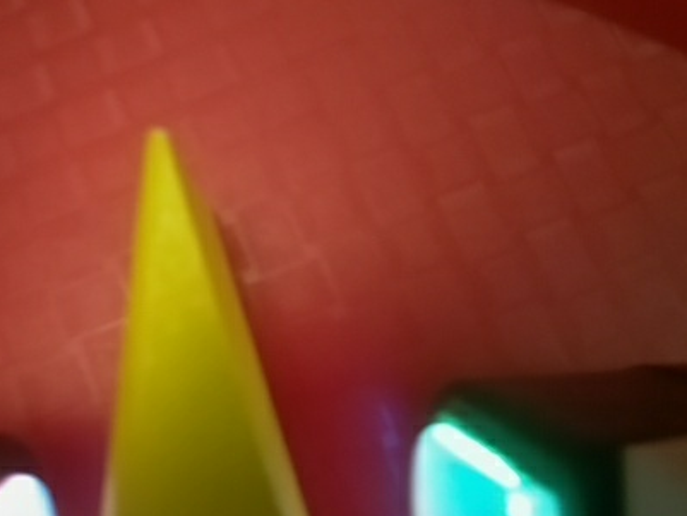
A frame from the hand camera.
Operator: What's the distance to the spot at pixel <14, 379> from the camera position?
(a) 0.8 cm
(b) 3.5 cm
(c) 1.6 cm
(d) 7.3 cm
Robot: (d)
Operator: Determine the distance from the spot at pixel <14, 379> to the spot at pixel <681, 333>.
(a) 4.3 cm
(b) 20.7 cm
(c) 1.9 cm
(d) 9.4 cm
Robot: (d)
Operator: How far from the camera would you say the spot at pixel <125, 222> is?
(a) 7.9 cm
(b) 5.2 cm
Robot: (a)
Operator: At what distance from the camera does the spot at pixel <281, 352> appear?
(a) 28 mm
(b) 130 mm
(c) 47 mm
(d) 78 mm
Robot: (d)
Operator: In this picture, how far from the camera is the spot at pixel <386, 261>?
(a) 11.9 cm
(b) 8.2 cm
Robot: (b)
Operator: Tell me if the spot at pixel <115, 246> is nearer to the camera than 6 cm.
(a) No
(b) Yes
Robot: (a)
